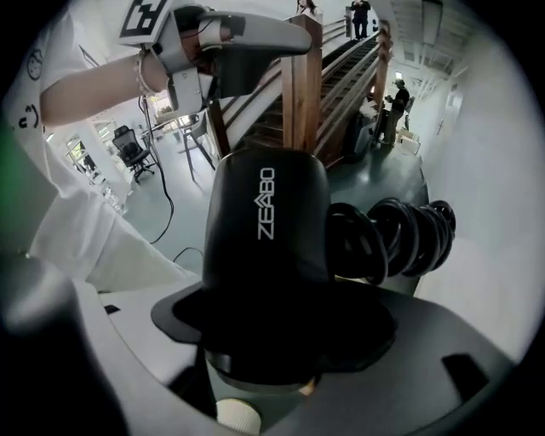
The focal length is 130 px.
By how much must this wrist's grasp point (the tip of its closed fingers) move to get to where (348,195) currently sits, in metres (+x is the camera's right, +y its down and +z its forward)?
(0.863, -0.267, 1.180)

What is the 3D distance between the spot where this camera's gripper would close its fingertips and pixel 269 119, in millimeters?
2227

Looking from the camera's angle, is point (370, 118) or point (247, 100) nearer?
point (370, 118)

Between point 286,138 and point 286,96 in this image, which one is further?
point 286,138

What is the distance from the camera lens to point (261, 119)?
5.993 ft

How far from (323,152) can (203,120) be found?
1.506 m

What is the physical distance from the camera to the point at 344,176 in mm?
1503

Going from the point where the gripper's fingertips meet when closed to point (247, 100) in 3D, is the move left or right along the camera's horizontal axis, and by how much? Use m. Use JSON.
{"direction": "left", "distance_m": 0.352}

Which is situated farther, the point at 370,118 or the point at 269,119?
the point at 269,119

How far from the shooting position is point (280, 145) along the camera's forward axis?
4.877 ft

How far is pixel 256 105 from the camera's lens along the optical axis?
5.438ft

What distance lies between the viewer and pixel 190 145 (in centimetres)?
143.0

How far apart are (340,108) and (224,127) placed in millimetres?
1509

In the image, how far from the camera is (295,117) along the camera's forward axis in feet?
2.023

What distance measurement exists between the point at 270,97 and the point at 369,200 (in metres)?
2.095

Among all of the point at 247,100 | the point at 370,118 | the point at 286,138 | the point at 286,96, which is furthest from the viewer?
the point at 247,100

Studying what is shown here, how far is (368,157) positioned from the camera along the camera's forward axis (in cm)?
183.8

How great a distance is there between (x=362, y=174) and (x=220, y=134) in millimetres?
2082

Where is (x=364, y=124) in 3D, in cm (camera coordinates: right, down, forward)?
(122.2, -118.6, 126.6)

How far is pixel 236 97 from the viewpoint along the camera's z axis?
4.741ft

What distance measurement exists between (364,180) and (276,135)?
1313mm

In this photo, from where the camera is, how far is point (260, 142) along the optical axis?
1600mm

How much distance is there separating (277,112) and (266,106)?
1.109 feet

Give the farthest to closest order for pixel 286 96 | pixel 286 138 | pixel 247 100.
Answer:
pixel 247 100 → pixel 286 138 → pixel 286 96

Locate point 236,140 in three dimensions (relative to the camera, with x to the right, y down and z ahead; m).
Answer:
(-0.542, -1.165, 1.805)

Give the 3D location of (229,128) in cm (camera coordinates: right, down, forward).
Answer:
(-62.1, -129.6, 166.2)
